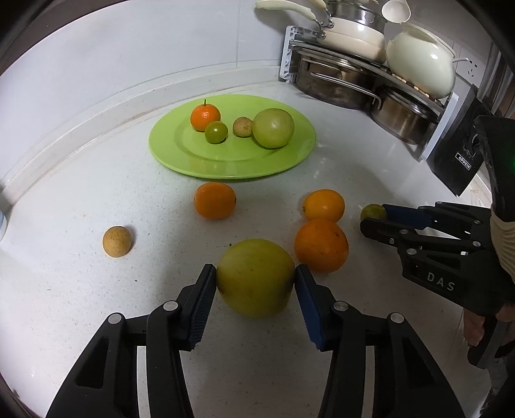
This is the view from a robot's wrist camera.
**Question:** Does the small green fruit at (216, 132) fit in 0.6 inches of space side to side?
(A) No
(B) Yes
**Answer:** A

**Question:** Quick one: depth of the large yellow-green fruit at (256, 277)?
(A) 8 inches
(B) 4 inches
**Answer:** B

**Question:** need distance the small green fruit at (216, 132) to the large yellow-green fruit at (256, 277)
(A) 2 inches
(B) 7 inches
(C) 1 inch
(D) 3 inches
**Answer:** B

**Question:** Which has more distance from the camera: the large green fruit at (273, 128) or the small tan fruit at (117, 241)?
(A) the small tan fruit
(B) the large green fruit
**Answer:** B

